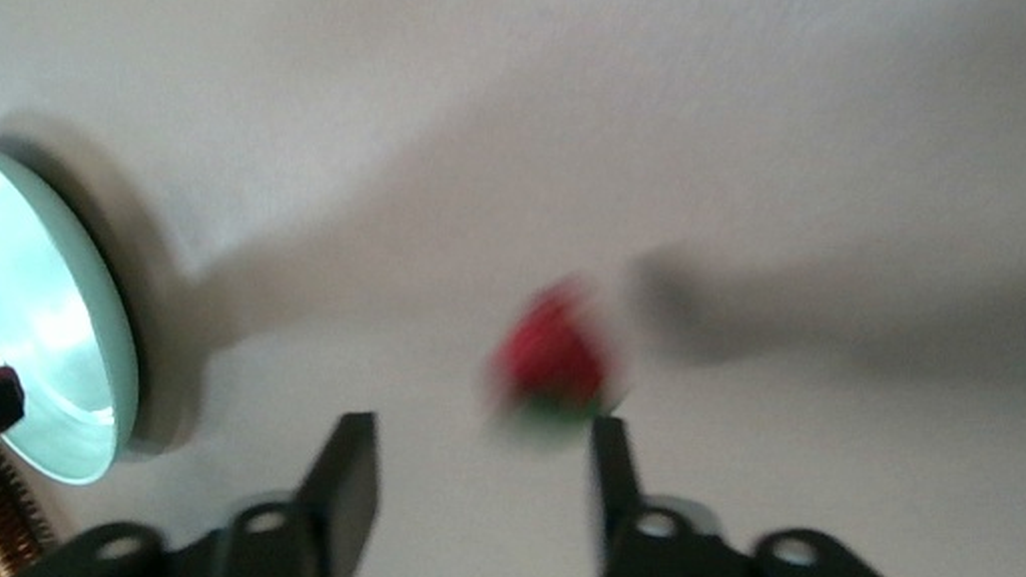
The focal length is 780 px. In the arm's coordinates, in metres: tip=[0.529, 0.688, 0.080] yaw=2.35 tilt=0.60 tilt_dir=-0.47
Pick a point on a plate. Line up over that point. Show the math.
Plate: at (17, 289)
Spot straight below the gripper: (598, 353)
Gap right in the image ≈ -0.394 m
Gap up in the image ≈ -0.084 m (as if seen from straight overhead; perspective puts the point's pixel above the landing spot)
Image right, in the arm's axes = (cos(yaw), sin(yaw)) = (cos(2.35), sin(2.35)) = (-0.703, 0.711)
Image up, in the arm's axes = (-sin(yaw), cos(yaw)) = (-0.711, -0.703)
Move = gap right × image right + gap up × image up = -0.394 × (-0.703, 0.711) + (-0.084) × (-0.711, -0.703) = (0.337, -0.221) m
Goal = tip + move = (0.529, 0.688) + (0.337, -0.221) = (0.866, 0.467) m
Length of the move = √(0.337² + (-0.221)²) = 0.403 m
Lined up already (within 0.02 m)? 0.403 ≥ 0.02, so no
